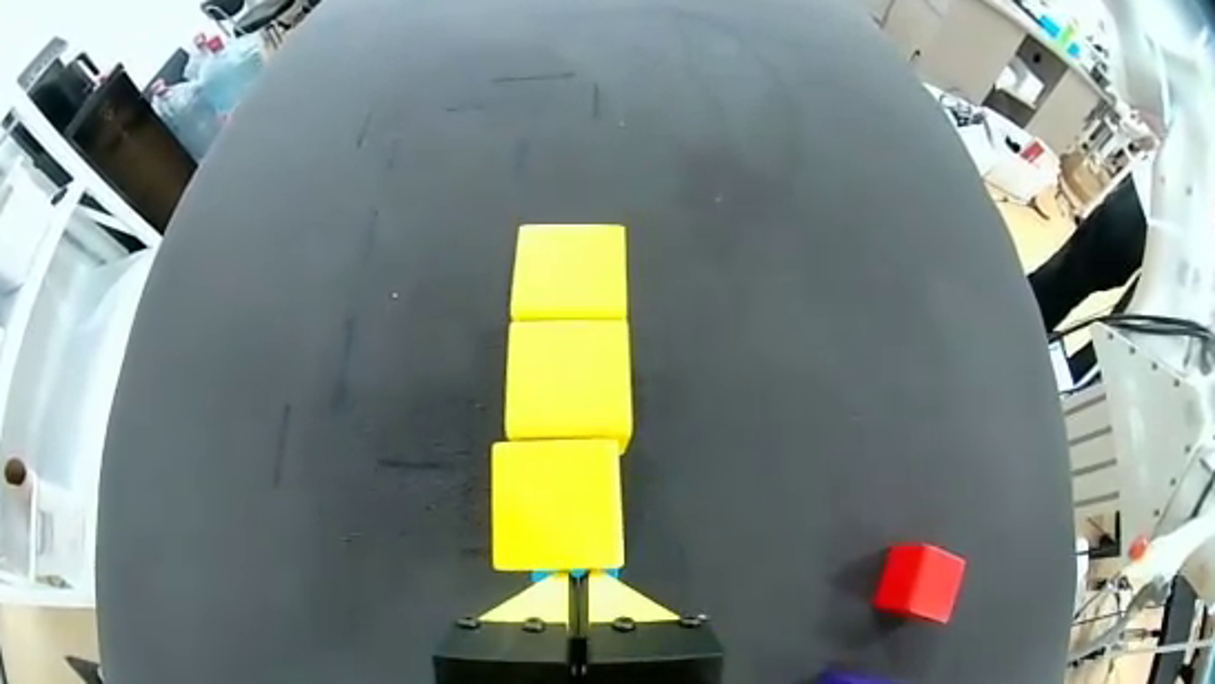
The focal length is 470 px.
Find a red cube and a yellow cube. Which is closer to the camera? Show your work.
Red cube: at (922, 576), depth ≈ 14.9 cm
Yellow cube: at (558, 514), depth ≈ 10.5 cm
Compare the depths: 10.5 < 14.9
Answer: yellow cube
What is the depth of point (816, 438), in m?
0.20
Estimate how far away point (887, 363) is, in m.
0.21
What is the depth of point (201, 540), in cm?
18.5
